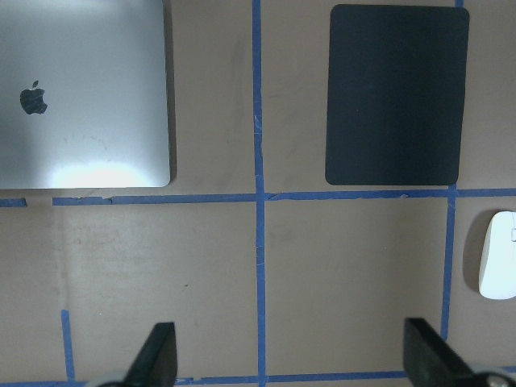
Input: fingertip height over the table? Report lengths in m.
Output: 0.299
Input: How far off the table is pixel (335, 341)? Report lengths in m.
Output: 0.000
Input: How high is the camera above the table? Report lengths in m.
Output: 0.449
